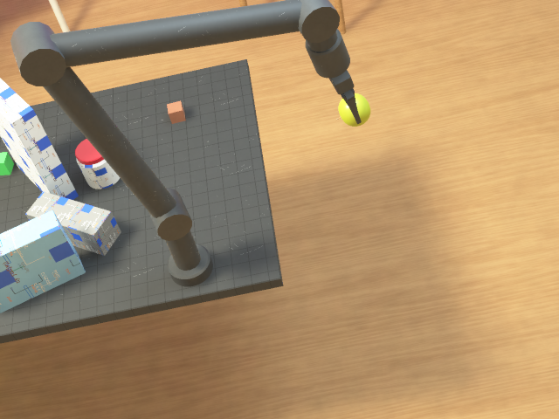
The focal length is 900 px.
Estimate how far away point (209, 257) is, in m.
1.89
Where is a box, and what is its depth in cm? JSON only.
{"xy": [31, 145], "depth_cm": 194.5}
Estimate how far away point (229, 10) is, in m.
1.48
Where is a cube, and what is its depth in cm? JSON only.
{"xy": [175, 112], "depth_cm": 219.1}
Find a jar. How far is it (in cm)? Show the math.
Position in the image: (94, 167)
Opposite edges: (76, 147), (108, 186)
Span in the image = sqrt((108 - 76)^2 + (186 - 147)^2) = 50 px
Real span: about 11.6 cm
Depth = focal length * real span / span in the image = 900 * 11.6 / 50 = 208.8 cm
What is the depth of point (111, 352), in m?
2.62
